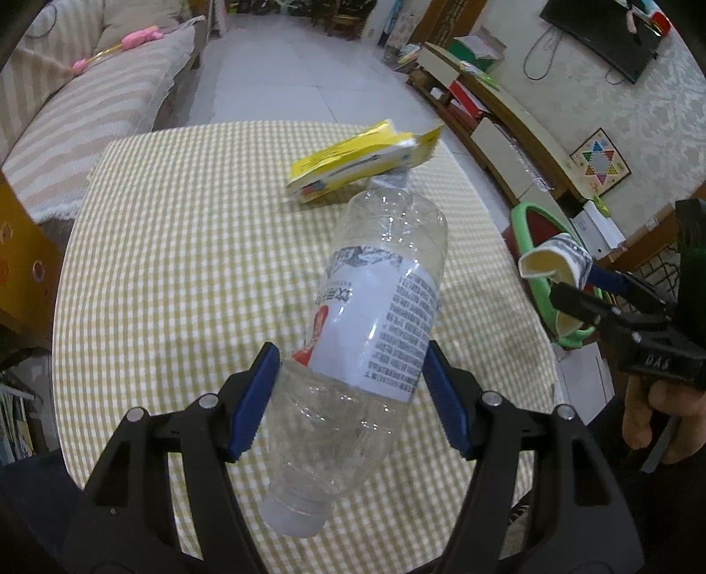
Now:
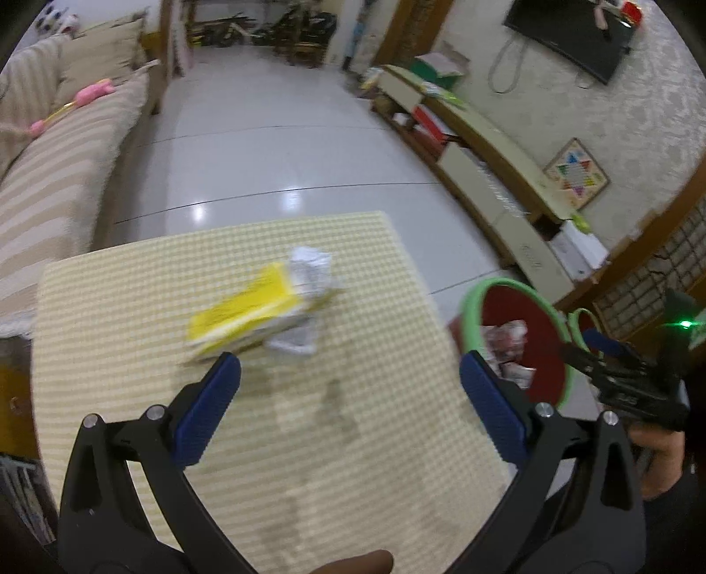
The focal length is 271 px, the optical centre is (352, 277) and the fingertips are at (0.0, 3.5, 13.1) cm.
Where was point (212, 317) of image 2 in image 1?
[319, 157]
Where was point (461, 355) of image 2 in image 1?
[513, 254]
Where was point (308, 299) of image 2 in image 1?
[416, 137]
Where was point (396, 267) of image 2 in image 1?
[458, 177]
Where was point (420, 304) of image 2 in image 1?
[479, 206]
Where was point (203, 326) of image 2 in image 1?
[308, 165]
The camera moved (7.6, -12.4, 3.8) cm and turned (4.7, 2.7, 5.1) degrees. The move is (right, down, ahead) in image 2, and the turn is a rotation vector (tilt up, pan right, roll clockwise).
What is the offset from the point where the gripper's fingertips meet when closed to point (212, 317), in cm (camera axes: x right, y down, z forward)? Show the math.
Same point in image 1: (319, 157)
Lens distortion: too large to triangulate
Estimated depth ≈ 21.2 cm
Right of the camera ≈ -12.2 cm
Down from the camera ≈ 3.5 cm
From the fingertips = (right, down, depth) − fingertips = (-12.2, 3.5, 21.2) − (0.0, 3.5, 13.1) = (-12.2, 0.0, 8.1) cm
If I closed now, would that point be between the fingertips? no
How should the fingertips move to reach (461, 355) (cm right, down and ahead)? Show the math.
Same point in image 1: (513, 254)
Lens distortion: too large to triangulate
Estimated depth ≈ 31.5 cm
Right of the camera ≈ 13.8 cm
Down from the camera ≈ 10.0 cm
From the fingertips = (right, down, depth) − fingertips = (13.8, 10.0, 31.5) − (0.0, 3.5, 13.1) = (13.8, 6.5, 18.4) cm
If I closed now, would that point be between the fingertips? no
